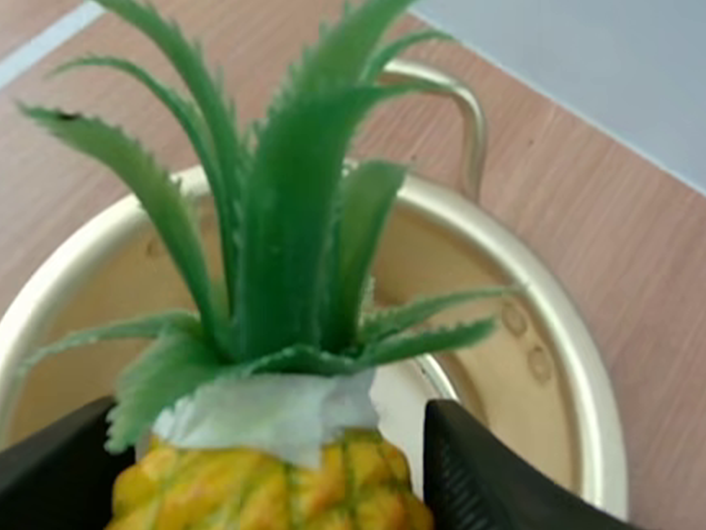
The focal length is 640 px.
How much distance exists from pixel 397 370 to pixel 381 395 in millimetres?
11

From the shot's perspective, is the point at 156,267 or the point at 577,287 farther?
the point at 577,287

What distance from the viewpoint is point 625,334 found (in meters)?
0.250

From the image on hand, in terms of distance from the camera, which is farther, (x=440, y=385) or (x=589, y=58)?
(x=589, y=58)

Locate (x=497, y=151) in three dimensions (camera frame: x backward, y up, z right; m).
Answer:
(-0.283, 0.051, 0.064)

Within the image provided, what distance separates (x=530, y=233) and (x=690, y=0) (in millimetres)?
121

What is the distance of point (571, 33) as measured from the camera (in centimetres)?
28.7

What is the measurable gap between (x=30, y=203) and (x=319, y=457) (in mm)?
211

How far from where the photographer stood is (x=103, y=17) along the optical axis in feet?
0.981

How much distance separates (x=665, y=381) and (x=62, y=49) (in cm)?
29.6

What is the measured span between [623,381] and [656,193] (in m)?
0.090

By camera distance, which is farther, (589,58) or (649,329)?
(589,58)

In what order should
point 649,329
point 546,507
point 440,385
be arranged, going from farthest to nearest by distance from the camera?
point 649,329 > point 440,385 > point 546,507

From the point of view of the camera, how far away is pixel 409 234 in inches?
7.58

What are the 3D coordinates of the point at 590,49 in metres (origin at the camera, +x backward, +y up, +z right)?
(-0.286, 0.098, 0.108)

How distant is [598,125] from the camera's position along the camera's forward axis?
291mm

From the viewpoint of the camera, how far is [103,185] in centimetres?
26.1

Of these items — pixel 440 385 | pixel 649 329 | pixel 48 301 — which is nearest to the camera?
pixel 48 301

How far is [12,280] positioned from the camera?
0.791 ft

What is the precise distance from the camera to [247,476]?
0.300 feet

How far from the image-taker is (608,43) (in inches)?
11.14

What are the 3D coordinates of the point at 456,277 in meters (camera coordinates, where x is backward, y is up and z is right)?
(-0.193, -0.004, 0.031)
